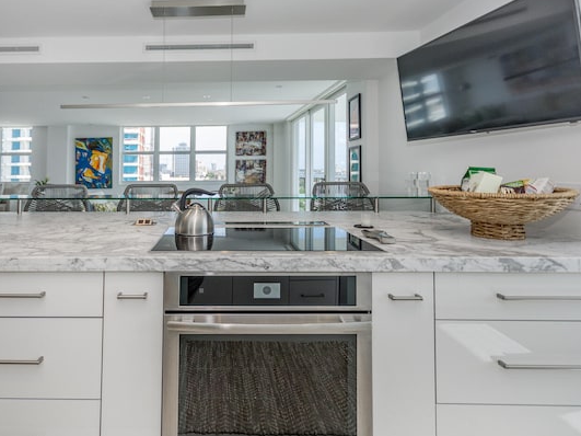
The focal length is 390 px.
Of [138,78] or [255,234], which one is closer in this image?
[255,234]

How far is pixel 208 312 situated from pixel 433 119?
84.0 inches

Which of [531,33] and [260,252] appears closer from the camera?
[260,252]

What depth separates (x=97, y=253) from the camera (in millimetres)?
1075

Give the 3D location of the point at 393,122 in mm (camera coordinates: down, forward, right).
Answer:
(-949, 3917, 1021)

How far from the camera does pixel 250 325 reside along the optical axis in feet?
3.42

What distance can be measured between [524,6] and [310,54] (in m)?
2.13

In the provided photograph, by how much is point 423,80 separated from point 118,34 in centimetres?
271

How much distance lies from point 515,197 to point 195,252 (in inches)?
39.0

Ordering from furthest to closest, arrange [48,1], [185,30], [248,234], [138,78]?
[138,78] → [185,30] → [48,1] → [248,234]

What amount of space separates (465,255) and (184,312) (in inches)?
30.2

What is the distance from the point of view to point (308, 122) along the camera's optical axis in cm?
731

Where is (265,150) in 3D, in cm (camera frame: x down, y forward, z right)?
(-162, 953, -61)

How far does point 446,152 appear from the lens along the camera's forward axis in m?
2.80

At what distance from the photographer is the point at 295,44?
359 centimetres

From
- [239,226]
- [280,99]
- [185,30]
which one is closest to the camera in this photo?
[239,226]

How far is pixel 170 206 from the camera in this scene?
2623mm

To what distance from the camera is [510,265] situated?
1.02m

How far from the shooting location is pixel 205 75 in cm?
404

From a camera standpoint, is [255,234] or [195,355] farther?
[255,234]

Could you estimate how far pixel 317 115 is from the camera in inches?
268

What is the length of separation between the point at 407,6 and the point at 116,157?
8362 millimetres

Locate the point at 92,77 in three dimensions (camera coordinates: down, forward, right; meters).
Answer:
(-1.45, 4.09, -2.05)
